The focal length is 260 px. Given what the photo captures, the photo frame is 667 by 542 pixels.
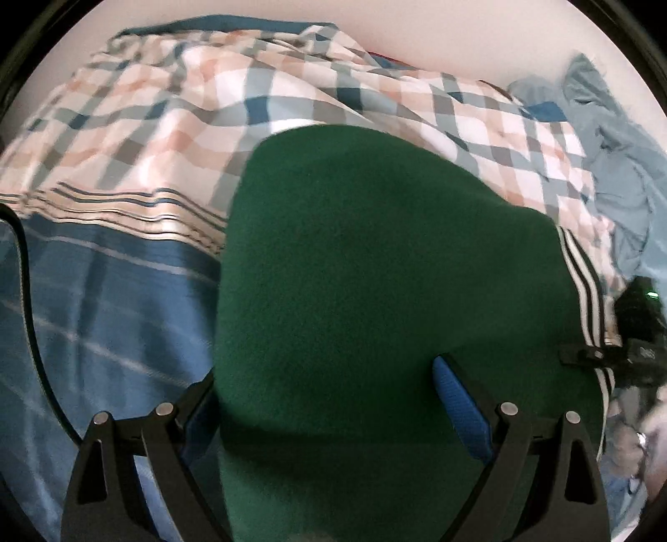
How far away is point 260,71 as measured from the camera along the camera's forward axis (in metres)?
0.196

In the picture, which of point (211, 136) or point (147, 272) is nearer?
point (147, 272)

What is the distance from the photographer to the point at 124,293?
0.121 meters

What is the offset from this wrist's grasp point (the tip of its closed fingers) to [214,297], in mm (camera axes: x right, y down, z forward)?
(-69, -26, 6)

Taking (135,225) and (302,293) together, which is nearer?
(302,293)

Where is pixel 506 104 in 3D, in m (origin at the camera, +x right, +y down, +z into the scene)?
(0.287, -0.297, 0.280)

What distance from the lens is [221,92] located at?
184 millimetres

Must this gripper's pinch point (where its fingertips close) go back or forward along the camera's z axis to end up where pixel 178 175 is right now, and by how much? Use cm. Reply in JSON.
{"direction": "forward", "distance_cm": 2.4}

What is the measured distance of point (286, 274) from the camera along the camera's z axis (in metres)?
0.099

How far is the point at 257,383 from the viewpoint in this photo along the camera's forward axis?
84 mm

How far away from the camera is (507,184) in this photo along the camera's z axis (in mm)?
223

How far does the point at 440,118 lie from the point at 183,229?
28.5 cm

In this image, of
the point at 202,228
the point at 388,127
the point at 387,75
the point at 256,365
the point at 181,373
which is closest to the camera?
the point at 256,365

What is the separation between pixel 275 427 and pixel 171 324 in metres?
0.090

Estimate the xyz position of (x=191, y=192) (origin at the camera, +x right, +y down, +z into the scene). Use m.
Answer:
(-0.102, -0.063, 0.154)

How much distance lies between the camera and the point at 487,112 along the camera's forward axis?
27.4cm

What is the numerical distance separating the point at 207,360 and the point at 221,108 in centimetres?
21.5

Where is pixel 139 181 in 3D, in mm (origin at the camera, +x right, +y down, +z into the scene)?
(-153, -78, 146)

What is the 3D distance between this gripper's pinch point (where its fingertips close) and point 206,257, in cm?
9.4

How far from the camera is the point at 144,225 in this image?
13.9cm

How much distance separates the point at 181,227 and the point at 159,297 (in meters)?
0.048

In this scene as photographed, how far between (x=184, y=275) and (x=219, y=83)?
0.209 meters

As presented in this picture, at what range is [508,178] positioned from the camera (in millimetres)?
226

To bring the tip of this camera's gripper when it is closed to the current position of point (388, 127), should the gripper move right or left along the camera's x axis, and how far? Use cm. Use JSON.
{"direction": "right", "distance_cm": 5.1}

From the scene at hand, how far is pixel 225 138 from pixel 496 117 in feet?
1.218

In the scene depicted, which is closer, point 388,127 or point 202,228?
point 202,228

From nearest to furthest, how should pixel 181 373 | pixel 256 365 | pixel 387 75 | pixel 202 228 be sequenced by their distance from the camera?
pixel 256 365
pixel 181 373
pixel 202 228
pixel 387 75
